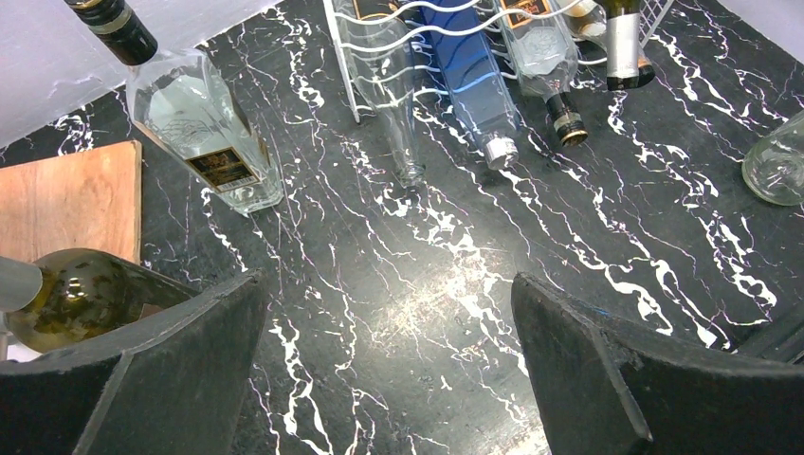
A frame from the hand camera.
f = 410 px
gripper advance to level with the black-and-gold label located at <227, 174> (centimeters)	22
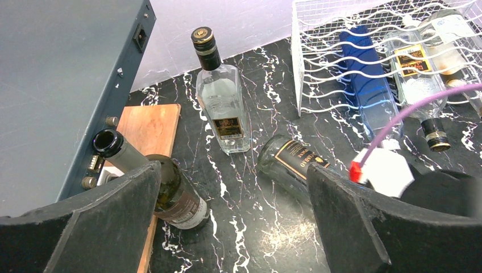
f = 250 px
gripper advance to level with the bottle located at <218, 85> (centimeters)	21
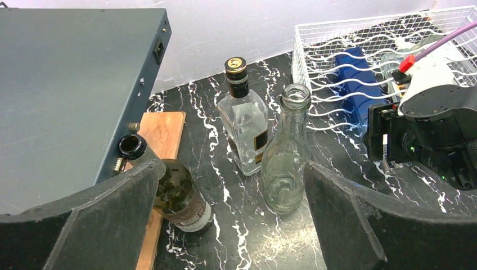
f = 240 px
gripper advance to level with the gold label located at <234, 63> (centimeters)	19
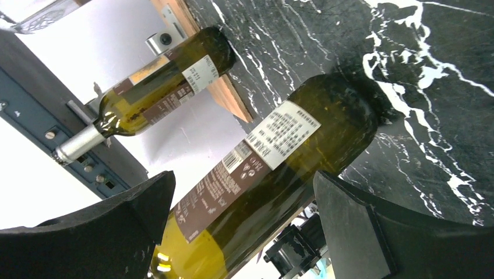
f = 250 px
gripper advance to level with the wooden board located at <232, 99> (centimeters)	33
